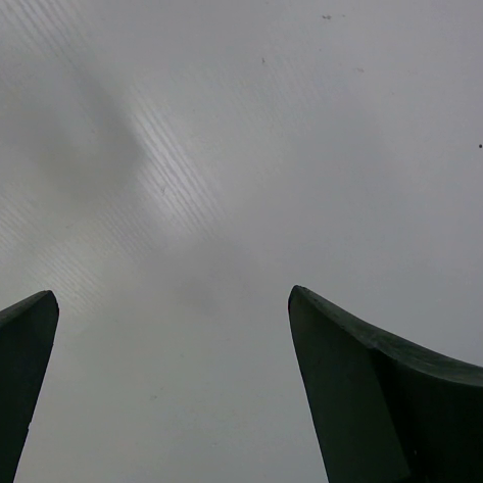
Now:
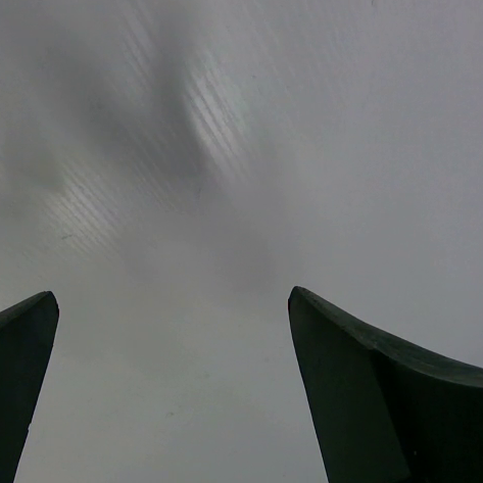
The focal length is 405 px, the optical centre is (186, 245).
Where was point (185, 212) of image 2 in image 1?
[154, 206]
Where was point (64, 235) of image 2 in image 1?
[67, 224]
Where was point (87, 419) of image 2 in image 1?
[82, 400]
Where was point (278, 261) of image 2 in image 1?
[228, 247]
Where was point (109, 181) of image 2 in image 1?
[99, 182]
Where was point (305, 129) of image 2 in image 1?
[233, 143]
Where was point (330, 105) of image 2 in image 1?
[247, 126]
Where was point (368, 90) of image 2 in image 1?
[272, 116]
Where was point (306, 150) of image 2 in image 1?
[236, 158]
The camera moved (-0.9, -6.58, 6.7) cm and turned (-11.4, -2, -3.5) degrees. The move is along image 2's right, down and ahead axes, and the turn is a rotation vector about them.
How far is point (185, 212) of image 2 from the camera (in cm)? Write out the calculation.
Same point in image 1: (154, 206)
Lens distortion: small
Without the rotation = (154, 206) rotated by (11.4, 2, 3.5) degrees = (172, 121)
Shift in y = 121 - 212 = -91 px
Pixels from centre = 121 - 245 = -124 px
Depth = (focal length * move down - pixels from centre * move ahead) / shift = (405 * (-6.58) - (-124) * 6.7) / (-91) = (-2664.9 - (-830.8)) / (-91) = -1834.1 / (-91) = 20.2 cm
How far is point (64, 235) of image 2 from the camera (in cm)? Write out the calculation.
Same point in image 1: (67, 224)
Lens distortion: small
Without the rotation = (67, 224) rotated by (11.4, 2, 3.5) degrees = (83, 135)
Shift in y = 135 - 235 = -100 px
Pixels from centre = 135 - 245 = -110 px
Depth = (focal length * move down - pixels from centre * move ahead) / shift = (405 * (-6.58) - (-110) * 6.7) / (-100) = (-2664.9 - (-737)) / (-100) = -1927.9 / (-100) = 19.3 cm
